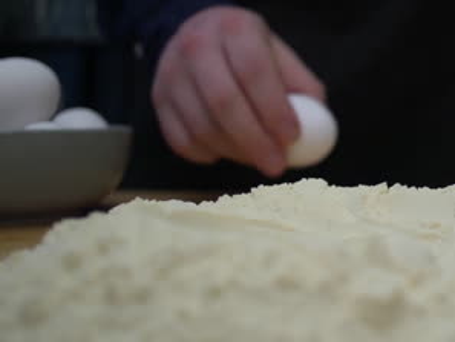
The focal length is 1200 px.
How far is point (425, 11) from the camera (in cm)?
108.0
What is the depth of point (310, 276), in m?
0.496
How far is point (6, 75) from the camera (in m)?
0.712
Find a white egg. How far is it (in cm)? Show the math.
Pixel: (311, 132)
Opposite edges: (308, 166), (313, 98)
Apparent size = sqrt((313 - 308)**2 + (166 - 98)**2) = 68 px
True size ~ 4.5 cm
Depth = focal length * true size / apparent size = 1200 * 4.5 / 68 = 79.4 cm
